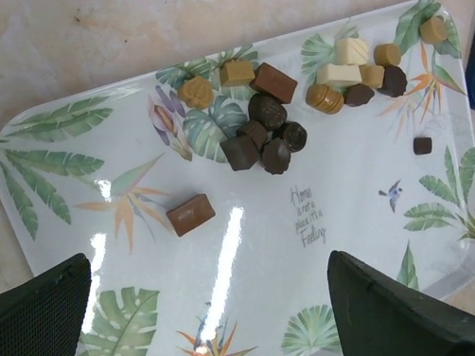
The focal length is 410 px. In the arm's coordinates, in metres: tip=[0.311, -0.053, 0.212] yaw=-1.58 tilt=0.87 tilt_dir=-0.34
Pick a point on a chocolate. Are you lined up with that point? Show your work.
Chocolate: pixel (192, 213)
Where the gripper would land if it went straight down: (123, 219)
Error right in the picture ≈ 0.051 m
Error up in the picture ≈ 0.005 m
Picture right, in the arm's axes = (cos(yaw), sin(yaw)) = (cos(-1.58), sin(-1.58)) = (-0.009, -1.000)
Picture up, in the arm's axes = (-sin(yaw), cos(yaw)) = (1.000, -0.009)
Move = error right × picture right + error up × picture up = 0.051 × (-0.009, -1.000) + 0.005 × (1.000, -0.009) = (0.005, -0.051) m
Goal = tip + move = (0.311, -0.053) + (0.005, -0.051) = (0.316, -0.104) m
Distance to move = √(0.005² + (-0.051)²) = 0.051 m
Lined up (within 0.02 m)? 0.051 ≥ 0.02, so no
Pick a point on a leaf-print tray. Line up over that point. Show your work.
Leaf-print tray: pixel (209, 329)
Where the gripper would land if it went straight down: (123, 219)
Error right in the picture ≈ 0.074 m
Error up in the picture ≈ -0.100 m
Picture right, in the arm's axes = (cos(yaw), sin(yaw)) = (cos(-1.58), sin(-1.58)) = (-0.009, -1.000)
Picture up, in the arm's axes = (-sin(yaw), cos(yaw)) = (1.000, -0.009)
Move = error right × picture right + error up × picture up = 0.074 × (-0.009, -1.000) + (-0.100) × (1.000, -0.009) = (-0.101, -0.073) m
Goal = tip + move = (0.311, -0.053) + (-0.101, -0.073) = (0.210, -0.126) m
Distance to move = √((-0.101)² + (-0.073)²) = 0.125 m
Lined up already (within 0.02 m)? 0.125 ≥ 0.02, so no
